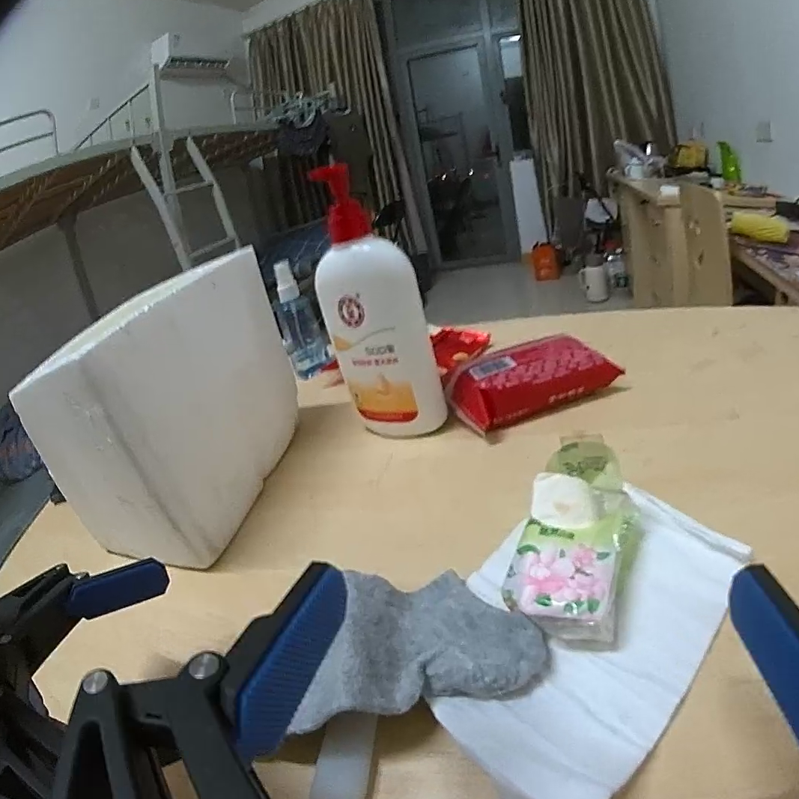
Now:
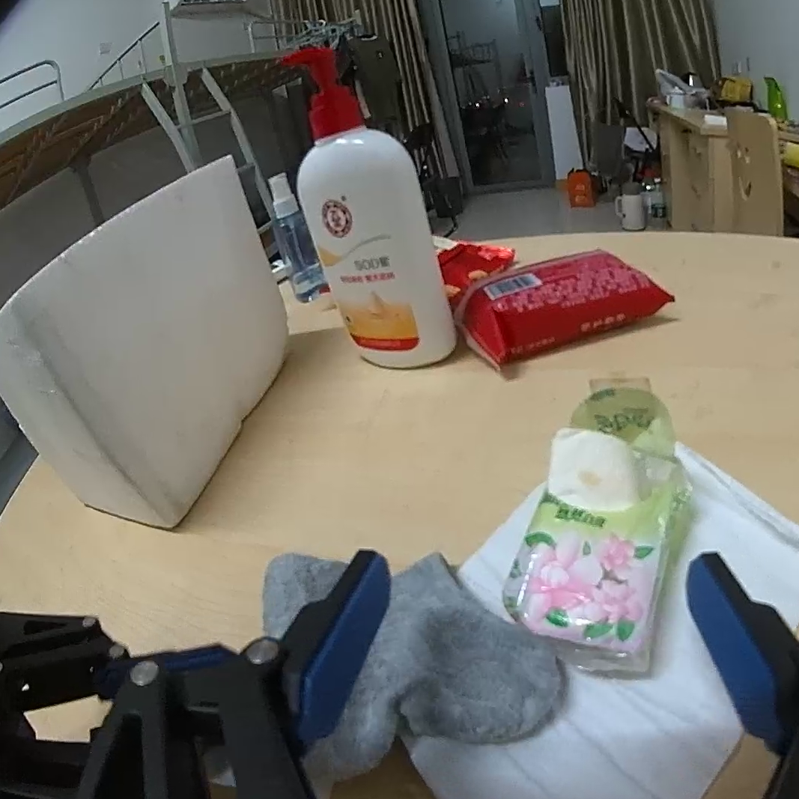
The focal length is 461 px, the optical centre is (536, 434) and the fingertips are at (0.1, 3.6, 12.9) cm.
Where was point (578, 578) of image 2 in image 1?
[557, 573]
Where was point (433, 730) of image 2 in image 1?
[451, 684]
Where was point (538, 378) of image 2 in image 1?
[516, 442]
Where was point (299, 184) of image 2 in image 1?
[317, 279]
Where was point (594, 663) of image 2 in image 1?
[571, 631]
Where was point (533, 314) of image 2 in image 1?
[510, 390]
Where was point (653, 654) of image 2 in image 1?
[616, 632]
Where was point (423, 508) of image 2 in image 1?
[432, 541]
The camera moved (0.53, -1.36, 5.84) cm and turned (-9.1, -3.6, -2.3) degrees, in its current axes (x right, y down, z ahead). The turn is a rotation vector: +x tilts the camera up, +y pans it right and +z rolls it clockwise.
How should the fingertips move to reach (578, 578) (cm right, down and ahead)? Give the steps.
Same point in image 1: (557, 573)
Lens distortion: small
With the camera's turn undone = (557, 573) rotated by (9.1, 3.6, 2.3) degrees = (581, 498)
Parallax in y = 498 - 578 = -80 px
Pixels from centre = 498 - 434 = 64 px
Depth = (focal length * move down - pixels from centre * move ahead) / parallax = (461 * (-1.36) - 64 * 5.84) / (-80) = (-626.96 - 373.76) / (-80) = -1000.72 / (-80) = 12.5 cm
Right of the camera = (x - centre x) * depth / focal length = (578 - 536) * 12.5 / 461 = 1.1 cm
Down from the camera = (y - centre y) * depth / focal length = (578 - 434) * 12.5 / 461 = 3.9 cm
Offset = (right, down, depth) - fingertips = (1.1, 3.9, 12.5) - (0.1, 3.6, 12.9) = (1.0, 0.3, -0.4) cm
If I closed now, would that point be between the fingertips? yes
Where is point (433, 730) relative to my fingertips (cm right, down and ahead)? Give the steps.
Same point in image 1: (451, 684)
Lens distortion: too large to triangulate
Depth ≈ 11.1 cm
Right of the camera ≈ -3.0 cm
Down from the camera ≈ 8.6 cm
Offset = (right, down, depth) - fingertips = (-3.0, 8.6, 11.1) - (0.1, 3.6, 12.9) = (-3.1, 5.0, -1.8) cm
If I closed now, would that point be between the fingertips? no
